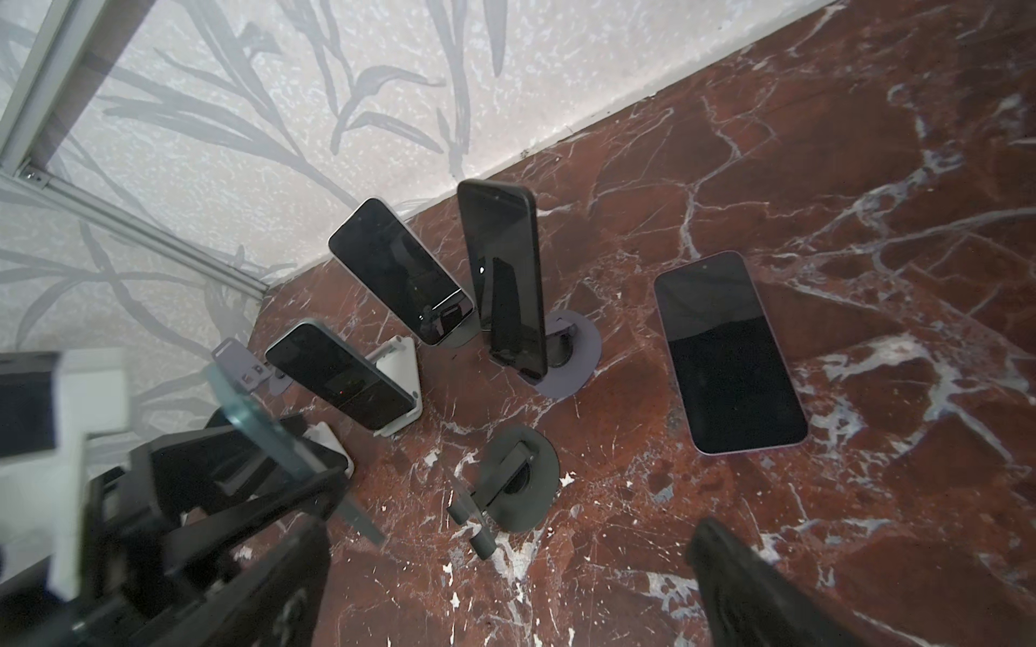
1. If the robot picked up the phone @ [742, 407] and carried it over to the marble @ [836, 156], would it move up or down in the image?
Up.
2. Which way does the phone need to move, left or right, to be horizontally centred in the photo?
Left.
